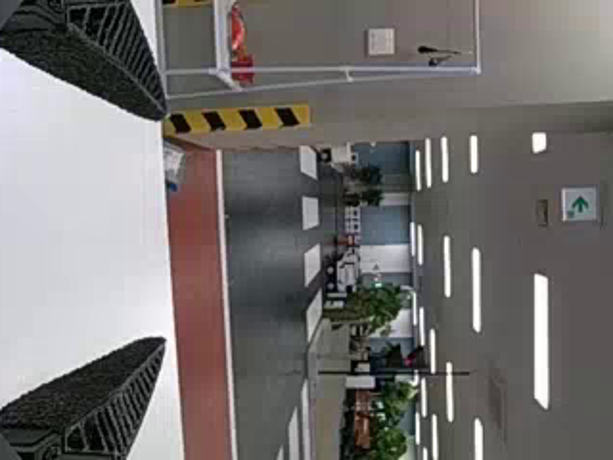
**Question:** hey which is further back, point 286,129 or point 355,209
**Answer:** Point 355,209 lies farther out.

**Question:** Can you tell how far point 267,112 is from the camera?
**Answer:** Close to 2.10 meters.

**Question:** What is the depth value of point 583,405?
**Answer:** Looks like 3.09 meters.

